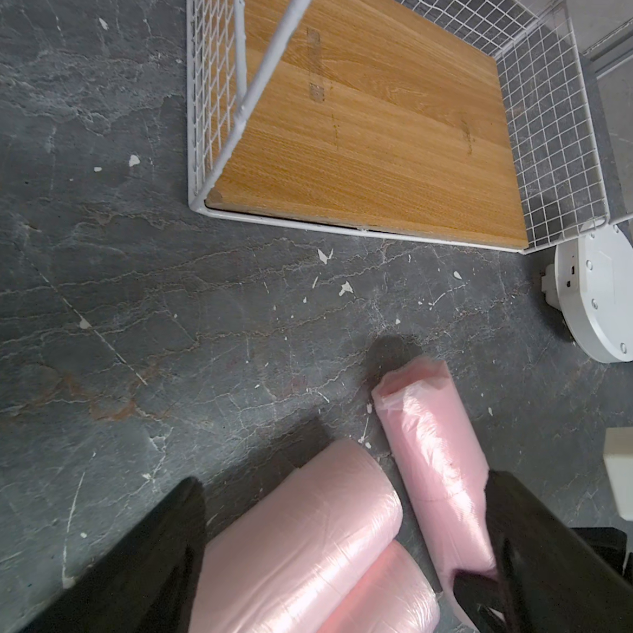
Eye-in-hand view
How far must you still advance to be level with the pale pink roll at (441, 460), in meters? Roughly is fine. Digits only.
0.08
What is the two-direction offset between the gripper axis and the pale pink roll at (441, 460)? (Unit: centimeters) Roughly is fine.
right: 5 and down: 8
